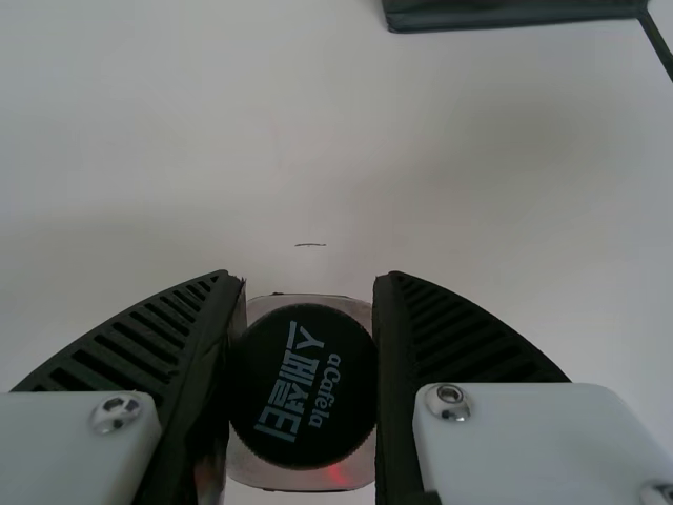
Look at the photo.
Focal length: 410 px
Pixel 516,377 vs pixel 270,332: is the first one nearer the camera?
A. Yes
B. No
A
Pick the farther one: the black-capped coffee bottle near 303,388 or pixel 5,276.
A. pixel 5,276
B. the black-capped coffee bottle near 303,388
A
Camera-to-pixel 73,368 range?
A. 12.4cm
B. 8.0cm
B
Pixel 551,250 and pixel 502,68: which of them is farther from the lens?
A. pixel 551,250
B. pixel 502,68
B
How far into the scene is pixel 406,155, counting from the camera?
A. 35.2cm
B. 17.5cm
A
